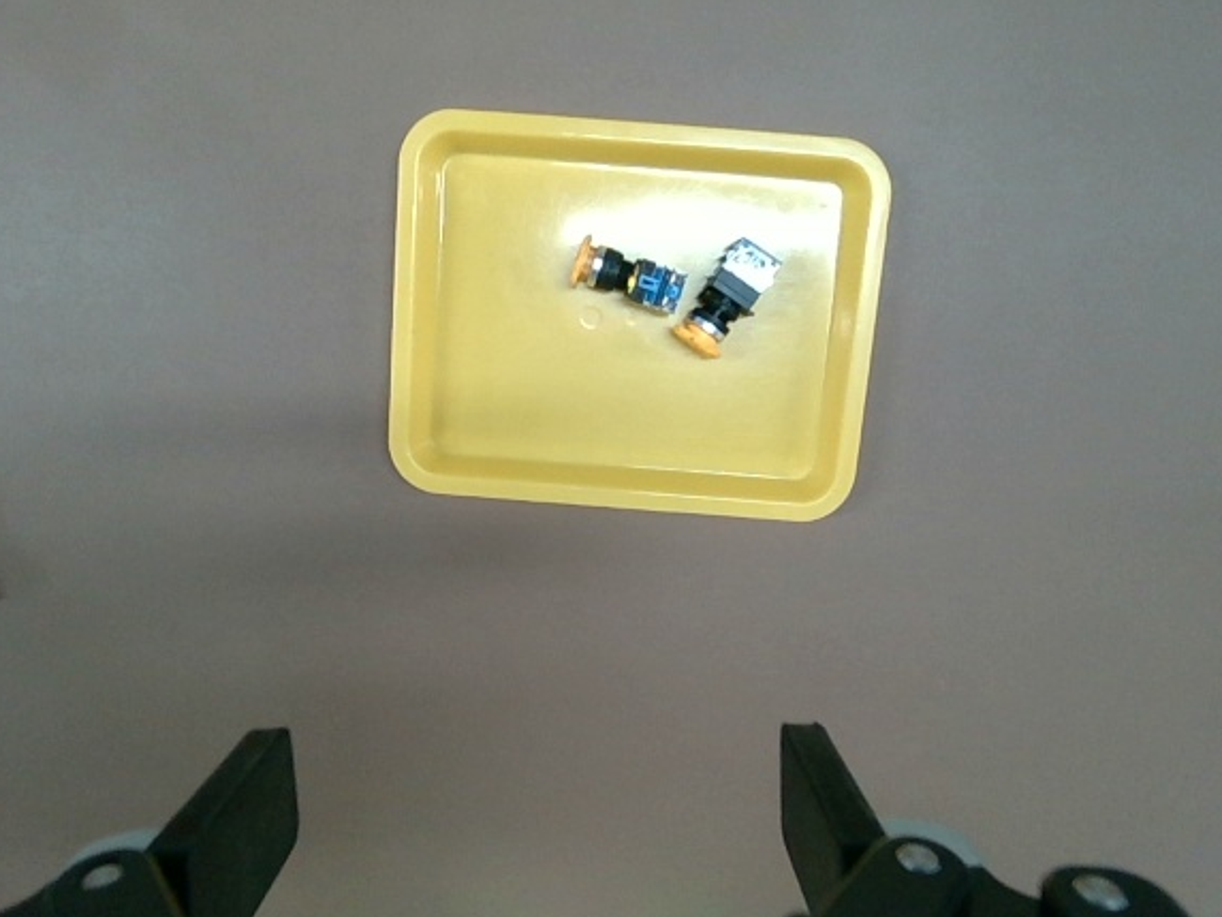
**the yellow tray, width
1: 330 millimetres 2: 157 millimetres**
1

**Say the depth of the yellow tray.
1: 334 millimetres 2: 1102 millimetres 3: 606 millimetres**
3

